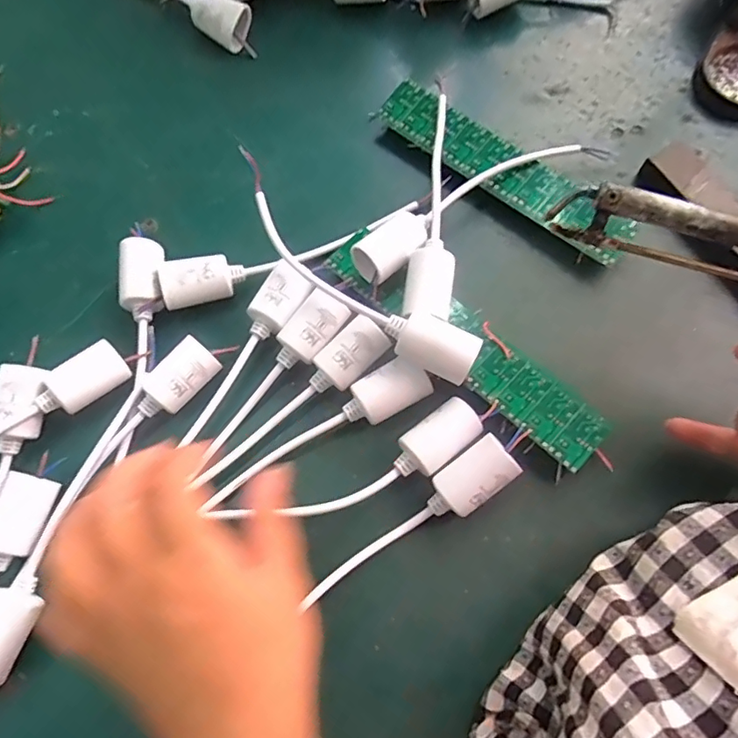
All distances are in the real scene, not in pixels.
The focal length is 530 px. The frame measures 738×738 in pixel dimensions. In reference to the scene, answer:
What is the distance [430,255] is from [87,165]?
287 mm

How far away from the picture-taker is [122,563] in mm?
205

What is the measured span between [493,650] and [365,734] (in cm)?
8.1

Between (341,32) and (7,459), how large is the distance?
16.11 inches

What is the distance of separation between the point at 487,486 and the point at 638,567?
80 millimetres

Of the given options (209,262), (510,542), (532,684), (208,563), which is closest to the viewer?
(208,563)

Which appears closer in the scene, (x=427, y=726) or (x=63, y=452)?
(x=427, y=726)

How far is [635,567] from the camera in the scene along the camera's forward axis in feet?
0.824

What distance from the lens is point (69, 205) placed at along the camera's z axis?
0.405 meters

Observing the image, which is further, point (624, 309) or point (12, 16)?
point (12, 16)

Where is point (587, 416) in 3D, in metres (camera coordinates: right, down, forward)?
(0.130, 0.029, 0.317)

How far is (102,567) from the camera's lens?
0.205 meters

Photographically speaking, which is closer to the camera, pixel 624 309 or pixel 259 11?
pixel 624 309

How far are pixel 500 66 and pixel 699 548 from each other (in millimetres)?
375

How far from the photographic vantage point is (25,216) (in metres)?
0.401

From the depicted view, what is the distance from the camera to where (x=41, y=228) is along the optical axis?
399mm

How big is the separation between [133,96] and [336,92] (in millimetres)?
164

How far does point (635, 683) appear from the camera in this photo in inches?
8.01

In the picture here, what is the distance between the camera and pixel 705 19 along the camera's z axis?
42.0 centimetres

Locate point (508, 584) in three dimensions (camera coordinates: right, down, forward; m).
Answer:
(0.079, 0.122, 0.298)

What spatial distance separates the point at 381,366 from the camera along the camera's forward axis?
1.060 ft

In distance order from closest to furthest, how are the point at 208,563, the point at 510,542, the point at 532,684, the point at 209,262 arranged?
1. the point at 208,563
2. the point at 532,684
3. the point at 510,542
4. the point at 209,262

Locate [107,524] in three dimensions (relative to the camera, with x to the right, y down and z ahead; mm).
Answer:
(-104, 62, 210)
